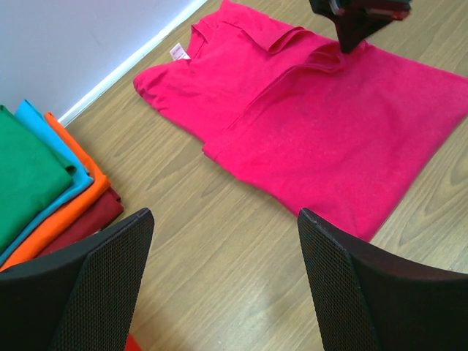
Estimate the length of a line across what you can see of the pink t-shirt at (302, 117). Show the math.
Actual size ≈ 38.9 cm
Edge pixels: (162, 65), (425, 163)
Apparent size = √((425 - 162)² + (163 - 65)²) = 281 px
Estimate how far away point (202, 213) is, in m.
0.38
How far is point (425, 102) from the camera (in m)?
0.34
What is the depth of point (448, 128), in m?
0.33
